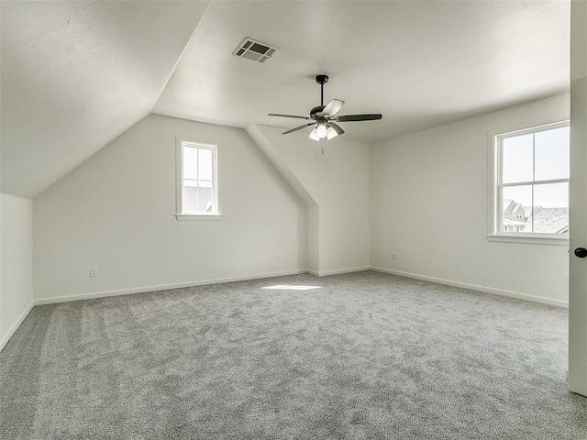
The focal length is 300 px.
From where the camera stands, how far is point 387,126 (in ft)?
16.6

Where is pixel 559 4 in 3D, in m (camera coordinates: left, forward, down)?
(-1.90, 2.13, -1.54)

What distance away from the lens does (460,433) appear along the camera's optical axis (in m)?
1.53

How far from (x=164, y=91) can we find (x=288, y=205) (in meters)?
2.91

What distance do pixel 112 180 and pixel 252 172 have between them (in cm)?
218

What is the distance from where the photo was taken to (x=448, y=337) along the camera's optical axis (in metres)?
2.74

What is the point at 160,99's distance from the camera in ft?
12.8

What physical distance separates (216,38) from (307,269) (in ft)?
14.4

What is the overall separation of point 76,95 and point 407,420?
290 centimetres

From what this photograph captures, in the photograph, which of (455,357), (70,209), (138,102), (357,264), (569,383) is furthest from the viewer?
(357,264)

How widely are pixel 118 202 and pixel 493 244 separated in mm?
5469

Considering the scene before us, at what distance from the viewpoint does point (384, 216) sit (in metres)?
6.08

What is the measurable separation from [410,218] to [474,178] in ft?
4.28

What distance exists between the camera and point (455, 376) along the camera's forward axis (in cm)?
208

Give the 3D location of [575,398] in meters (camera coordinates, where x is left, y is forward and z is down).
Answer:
(-1.72, 1.82, 1.09)

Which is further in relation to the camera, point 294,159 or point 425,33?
point 294,159

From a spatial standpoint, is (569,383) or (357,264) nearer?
(569,383)

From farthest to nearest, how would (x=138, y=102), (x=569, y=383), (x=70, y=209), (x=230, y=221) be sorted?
(x=230, y=221) > (x=70, y=209) > (x=138, y=102) > (x=569, y=383)

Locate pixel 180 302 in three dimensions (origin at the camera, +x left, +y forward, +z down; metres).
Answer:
(1.46, 3.86, 1.07)

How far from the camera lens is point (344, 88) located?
139 inches

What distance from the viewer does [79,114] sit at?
2350 millimetres

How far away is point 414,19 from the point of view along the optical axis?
2.28 meters

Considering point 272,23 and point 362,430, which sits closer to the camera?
point 362,430
